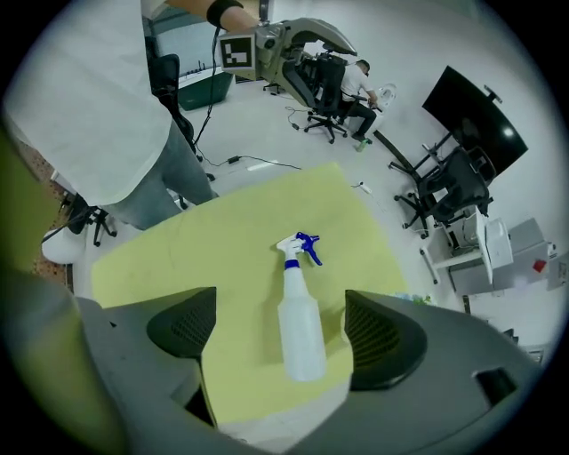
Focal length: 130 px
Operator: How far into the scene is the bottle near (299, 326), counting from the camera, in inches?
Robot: About 7.8 inches from the camera.
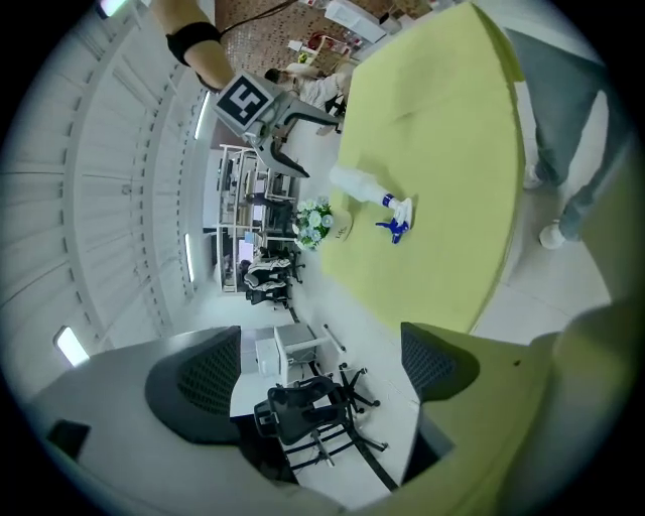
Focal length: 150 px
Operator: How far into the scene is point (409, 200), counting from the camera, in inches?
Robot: About 11.6 inches from the camera.
